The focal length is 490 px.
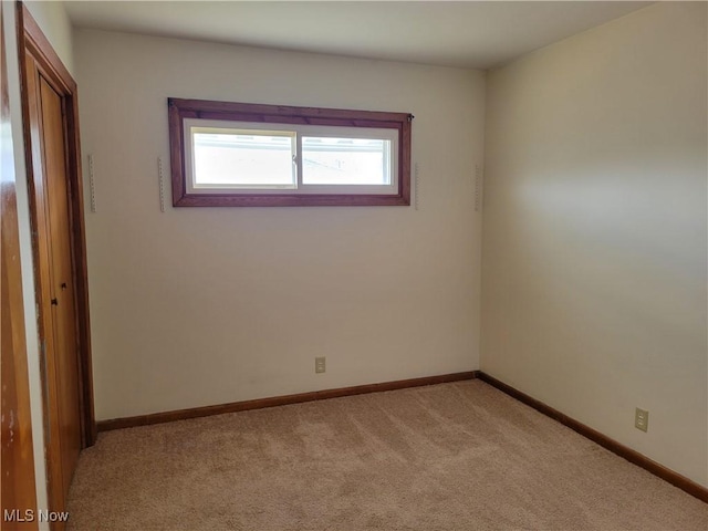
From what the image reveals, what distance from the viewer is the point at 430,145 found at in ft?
12.1

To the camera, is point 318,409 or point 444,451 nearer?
point 444,451

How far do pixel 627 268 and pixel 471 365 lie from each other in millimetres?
1658

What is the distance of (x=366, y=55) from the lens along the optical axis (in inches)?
132

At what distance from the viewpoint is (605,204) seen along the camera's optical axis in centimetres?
283

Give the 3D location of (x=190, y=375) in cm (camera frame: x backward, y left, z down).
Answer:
(-327, 108, 73)

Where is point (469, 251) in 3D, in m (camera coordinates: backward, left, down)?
(-3.91, -0.92, -0.11)

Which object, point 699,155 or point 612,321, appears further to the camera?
point 612,321

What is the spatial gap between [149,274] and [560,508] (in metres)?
2.62

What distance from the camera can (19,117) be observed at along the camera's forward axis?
5.34 ft

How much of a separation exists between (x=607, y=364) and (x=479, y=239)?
55.6 inches

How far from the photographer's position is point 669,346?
2500mm

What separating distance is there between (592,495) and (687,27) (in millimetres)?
2288

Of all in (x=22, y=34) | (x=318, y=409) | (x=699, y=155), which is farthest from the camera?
(x=318, y=409)

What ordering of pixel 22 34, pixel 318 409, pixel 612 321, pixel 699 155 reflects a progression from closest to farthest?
pixel 22 34
pixel 699 155
pixel 612 321
pixel 318 409

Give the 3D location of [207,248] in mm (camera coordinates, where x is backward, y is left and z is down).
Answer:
(-3213, 958, -112)

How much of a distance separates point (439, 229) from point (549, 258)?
86cm

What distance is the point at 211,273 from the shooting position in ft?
10.6

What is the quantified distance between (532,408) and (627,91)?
210cm

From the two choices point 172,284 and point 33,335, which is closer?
point 33,335

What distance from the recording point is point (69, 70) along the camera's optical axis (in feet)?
8.68

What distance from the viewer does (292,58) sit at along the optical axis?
3.26 meters

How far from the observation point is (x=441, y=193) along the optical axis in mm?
3770
